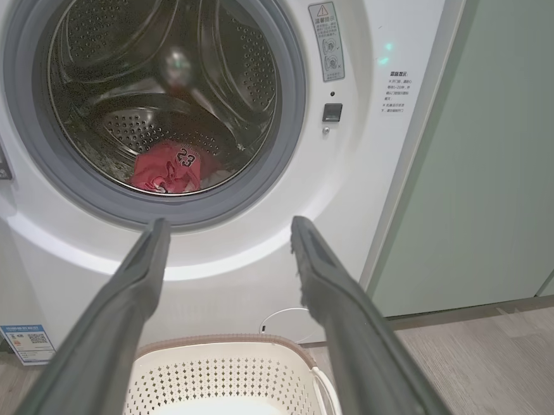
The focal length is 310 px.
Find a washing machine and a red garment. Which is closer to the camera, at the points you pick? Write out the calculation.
Washing machine: at (36, 38), depth ≈ 29.6 cm
Red garment: at (171, 167), depth ≈ 54.5 cm
Compare the depths: 29.6 < 54.5
Answer: washing machine
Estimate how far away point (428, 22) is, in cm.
31.5
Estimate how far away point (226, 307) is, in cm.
51.5
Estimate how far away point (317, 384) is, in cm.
42.3
